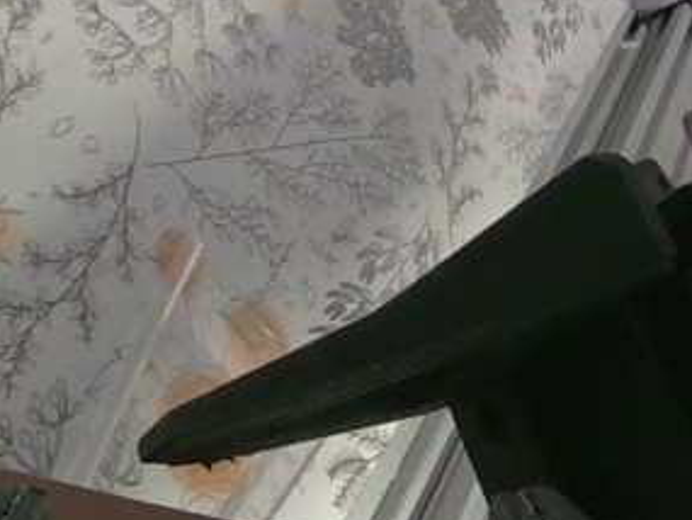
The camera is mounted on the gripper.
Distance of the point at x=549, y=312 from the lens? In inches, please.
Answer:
I'd estimate 6.0 inches.
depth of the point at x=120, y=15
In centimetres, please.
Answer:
Close to 36.2 centimetres.
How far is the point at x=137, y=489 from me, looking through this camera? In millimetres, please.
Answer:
Estimated at 310 millimetres.
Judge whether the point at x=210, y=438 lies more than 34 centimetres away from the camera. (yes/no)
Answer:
No
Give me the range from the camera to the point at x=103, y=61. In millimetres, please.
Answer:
349 millimetres or so.
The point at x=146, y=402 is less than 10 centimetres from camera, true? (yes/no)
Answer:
No
